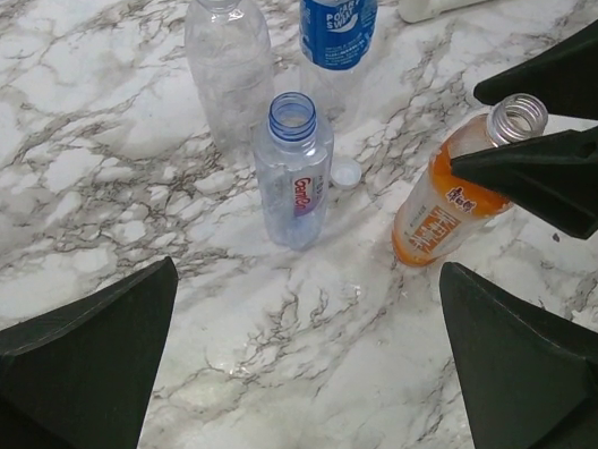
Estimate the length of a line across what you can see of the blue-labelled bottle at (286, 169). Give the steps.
Real size ~ 5.1 cm
Edges: (257, 166), (329, 174)
Apparent size = sqrt((329 - 257)**2 + (174 - 166)**2) = 72 px
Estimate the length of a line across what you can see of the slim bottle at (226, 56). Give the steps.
Real size ~ 6.3 cm
Edges: (190, 68), (270, 44)
Apparent size = sqrt((270 - 190)**2 + (68 - 44)**2) = 84 px
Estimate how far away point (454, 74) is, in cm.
52.4
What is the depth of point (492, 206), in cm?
27.8
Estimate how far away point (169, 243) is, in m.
0.421
